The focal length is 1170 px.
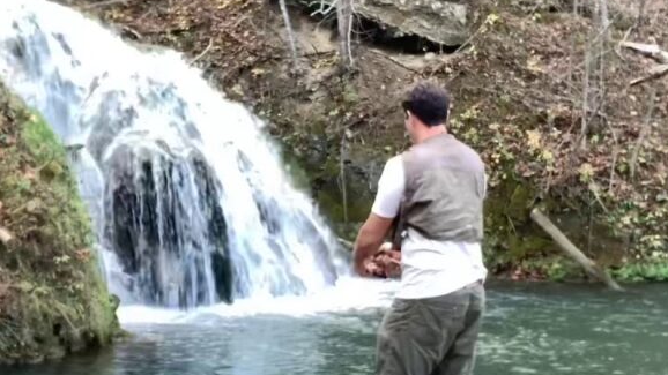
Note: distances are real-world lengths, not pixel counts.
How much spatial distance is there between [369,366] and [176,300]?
3524mm

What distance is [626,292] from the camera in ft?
47.2

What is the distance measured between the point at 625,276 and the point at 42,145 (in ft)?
27.0

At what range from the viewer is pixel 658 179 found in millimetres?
16368

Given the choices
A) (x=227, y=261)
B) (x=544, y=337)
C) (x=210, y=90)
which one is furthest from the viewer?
(x=210, y=90)

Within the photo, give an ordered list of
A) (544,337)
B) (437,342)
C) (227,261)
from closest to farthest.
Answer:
(437,342), (544,337), (227,261)

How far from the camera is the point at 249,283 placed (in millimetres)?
13368

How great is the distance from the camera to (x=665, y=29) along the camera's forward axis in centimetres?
1883

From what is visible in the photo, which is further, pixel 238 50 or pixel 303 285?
pixel 238 50

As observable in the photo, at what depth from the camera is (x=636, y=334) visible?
11579 millimetres

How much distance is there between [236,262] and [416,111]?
8534 mm

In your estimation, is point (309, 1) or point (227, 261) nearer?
point (227, 261)

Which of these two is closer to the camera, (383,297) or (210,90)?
(383,297)

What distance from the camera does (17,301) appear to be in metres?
9.33

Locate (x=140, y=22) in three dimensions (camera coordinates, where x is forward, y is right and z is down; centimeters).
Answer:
(1836, -304, -260)

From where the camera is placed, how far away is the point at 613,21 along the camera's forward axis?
57.3ft

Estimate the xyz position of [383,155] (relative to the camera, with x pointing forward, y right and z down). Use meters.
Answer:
(16.32, 0.68, -0.45)

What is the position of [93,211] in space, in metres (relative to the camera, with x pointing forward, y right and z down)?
(12.79, -2.63, 0.27)

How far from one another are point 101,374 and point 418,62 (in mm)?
9561

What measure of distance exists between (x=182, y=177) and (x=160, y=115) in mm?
1535

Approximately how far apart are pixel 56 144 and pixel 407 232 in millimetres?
6447

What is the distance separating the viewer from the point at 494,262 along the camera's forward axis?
51.2 ft

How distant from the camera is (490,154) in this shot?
16.4m
